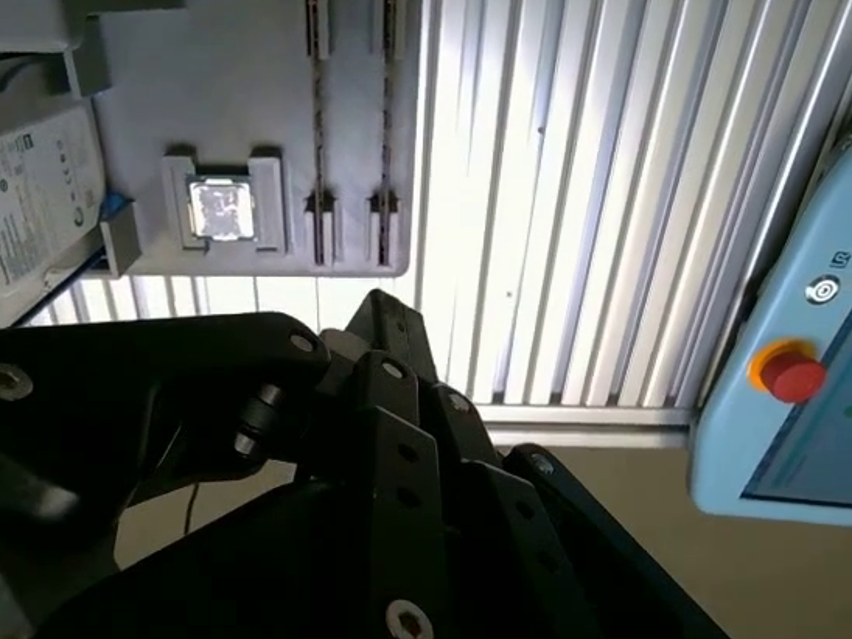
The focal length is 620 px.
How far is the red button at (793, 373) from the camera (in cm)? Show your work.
Physical size ≈ 2.9 cm
Edges: (780, 400), (803, 354)
Size in the image = √((803 − 780)² + (400 − 354)²) = 51 px
Distance = focal length × physical size / size in the image = 620 × 2.9 / 51 = 35.3 cm
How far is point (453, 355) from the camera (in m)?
0.407
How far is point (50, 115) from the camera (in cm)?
28.2
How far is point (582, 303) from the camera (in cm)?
38.5
